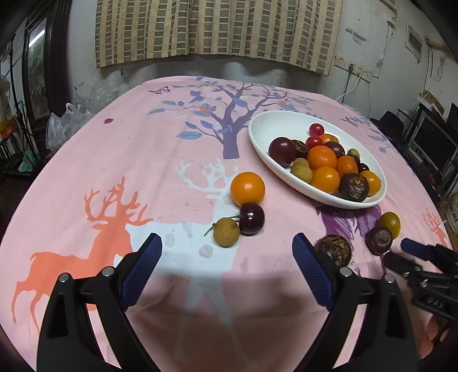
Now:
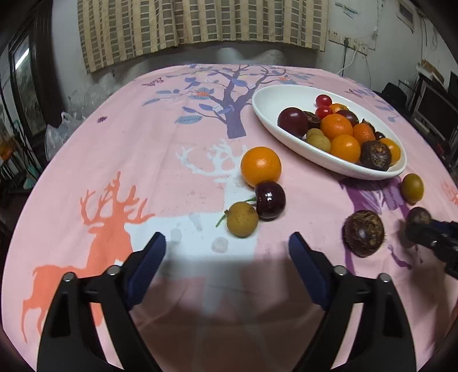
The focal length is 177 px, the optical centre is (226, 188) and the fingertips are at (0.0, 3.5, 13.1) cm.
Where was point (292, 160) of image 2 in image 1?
[277, 185]
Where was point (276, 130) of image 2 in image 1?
[265, 157]
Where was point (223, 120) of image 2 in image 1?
[221, 140]
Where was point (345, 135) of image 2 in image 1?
[327, 167]
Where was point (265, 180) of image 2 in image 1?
[249, 201]
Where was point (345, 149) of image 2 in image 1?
[325, 180]
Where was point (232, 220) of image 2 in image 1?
[218, 232]
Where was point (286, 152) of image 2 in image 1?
[272, 178]
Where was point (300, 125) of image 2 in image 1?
[289, 154]
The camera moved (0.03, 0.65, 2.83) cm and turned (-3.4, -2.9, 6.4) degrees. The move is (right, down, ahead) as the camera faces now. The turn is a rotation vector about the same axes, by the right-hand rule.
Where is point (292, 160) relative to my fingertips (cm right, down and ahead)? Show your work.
Match in image 1: (277, 185)
Lens distortion: small
Corrected for the turn = (277, 185) rotated by (3.4, 2.9, -6.4) degrees = (286, 168)
Disparity in y = 168 - 160 = 8 px, too small to triangulate
Depth by eye ≈ 18.3 cm
Right of the camera ≈ 7.3 cm
Down from the camera ≈ -3.1 cm
From the fingertips = (right, down, depth) - fingertips = (7.3, -3.1, 18.3) - (0.0, 3.5, 13.1) = (7.3, -6.6, 5.2) cm
Is that point where the fingertips would close? no
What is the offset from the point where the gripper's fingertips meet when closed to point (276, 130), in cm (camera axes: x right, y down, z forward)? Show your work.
Match in image 1: (265, 157)
Lens distortion: too large to triangulate
Depth by eye ≈ 16.9 cm
Right of the camera ≈ 5.1 cm
Down from the camera ≈ -6.0 cm
From the fingertips = (right, down, depth) - fingertips = (5.1, -6.0, 16.9) - (0.0, 3.5, 13.1) = (5.1, -9.5, 3.8) cm
Is that point where the fingertips would close? no
